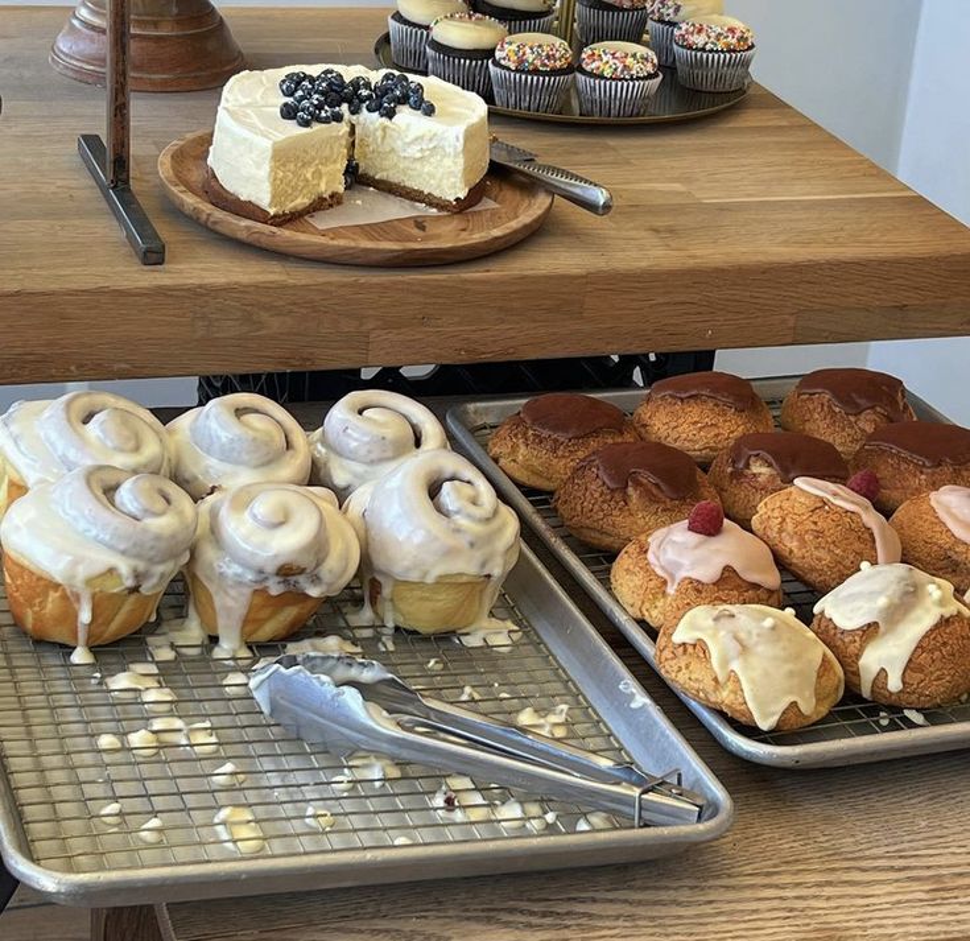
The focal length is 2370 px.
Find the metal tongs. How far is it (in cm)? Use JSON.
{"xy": [452, 737], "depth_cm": 117.6}
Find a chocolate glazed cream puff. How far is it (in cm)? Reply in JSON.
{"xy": [630, 492], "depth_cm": 135.6}
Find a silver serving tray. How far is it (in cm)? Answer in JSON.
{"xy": [656, 112], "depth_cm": 185.9}
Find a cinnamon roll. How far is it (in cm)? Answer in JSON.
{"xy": [433, 544], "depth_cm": 125.2}
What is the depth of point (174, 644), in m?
1.26
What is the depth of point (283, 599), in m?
1.24
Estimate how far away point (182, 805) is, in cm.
113.7
